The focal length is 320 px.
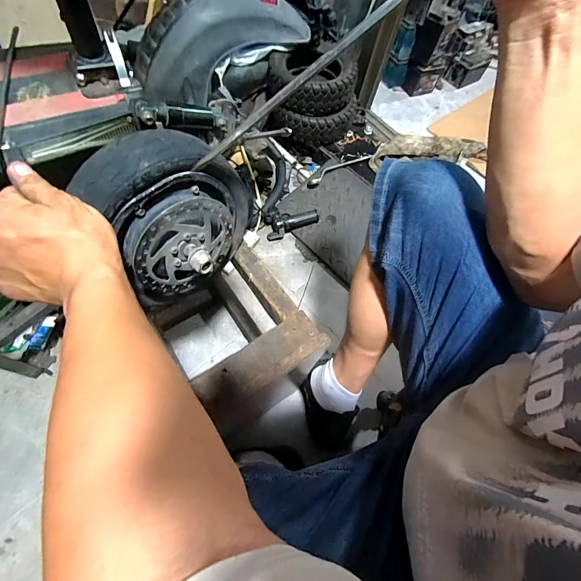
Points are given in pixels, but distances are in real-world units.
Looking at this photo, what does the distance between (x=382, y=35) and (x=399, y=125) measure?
10.64 inches

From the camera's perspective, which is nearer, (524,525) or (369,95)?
(524,525)

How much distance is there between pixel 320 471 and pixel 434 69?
4.480 ft

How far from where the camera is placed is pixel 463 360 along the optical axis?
38.5 cm

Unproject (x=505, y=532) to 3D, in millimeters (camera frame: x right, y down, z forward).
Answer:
(103, 116, 152)

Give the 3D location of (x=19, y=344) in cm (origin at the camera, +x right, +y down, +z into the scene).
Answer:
(-58.7, 11.8, 68.7)

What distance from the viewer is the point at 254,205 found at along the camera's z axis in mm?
881

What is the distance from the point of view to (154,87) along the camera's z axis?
0.444 metres

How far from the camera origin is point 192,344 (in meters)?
0.744

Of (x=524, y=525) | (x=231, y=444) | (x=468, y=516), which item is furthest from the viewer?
(x=231, y=444)

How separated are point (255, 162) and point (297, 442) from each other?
0.797m

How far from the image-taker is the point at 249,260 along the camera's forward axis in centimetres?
49.3

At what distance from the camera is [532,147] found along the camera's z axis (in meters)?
0.282

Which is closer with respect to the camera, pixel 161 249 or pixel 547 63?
pixel 547 63

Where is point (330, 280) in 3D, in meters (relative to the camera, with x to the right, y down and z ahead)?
(0.111, -0.028, 0.873)

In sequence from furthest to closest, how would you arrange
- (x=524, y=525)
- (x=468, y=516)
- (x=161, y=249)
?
(x=161, y=249) > (x=468, y=516) > (x=524, y=525)

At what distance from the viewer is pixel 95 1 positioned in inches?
33.01

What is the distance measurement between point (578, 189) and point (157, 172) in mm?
397

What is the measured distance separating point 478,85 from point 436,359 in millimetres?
1371

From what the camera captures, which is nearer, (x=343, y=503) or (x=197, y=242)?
(x=343, y=503)

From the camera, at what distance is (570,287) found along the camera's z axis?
30.4 cm

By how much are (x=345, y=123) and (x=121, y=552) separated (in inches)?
42.06

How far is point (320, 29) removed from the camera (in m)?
0.917
